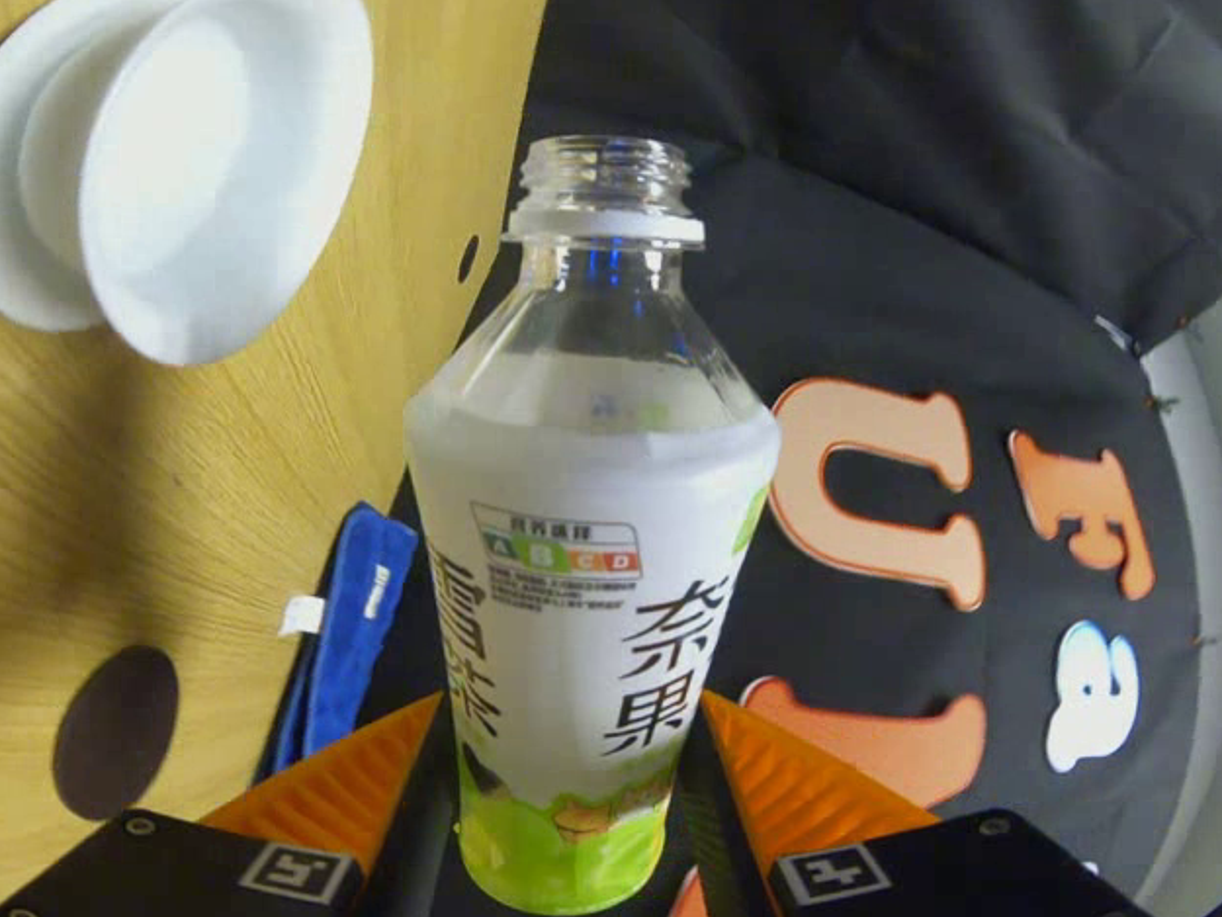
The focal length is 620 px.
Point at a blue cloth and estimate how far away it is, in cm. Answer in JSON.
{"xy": [372, 550], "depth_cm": 44.5}
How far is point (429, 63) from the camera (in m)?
0.28
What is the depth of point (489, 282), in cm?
68.5
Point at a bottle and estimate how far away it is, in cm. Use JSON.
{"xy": [589, 427], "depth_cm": 7.6}
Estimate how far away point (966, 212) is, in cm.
76.9
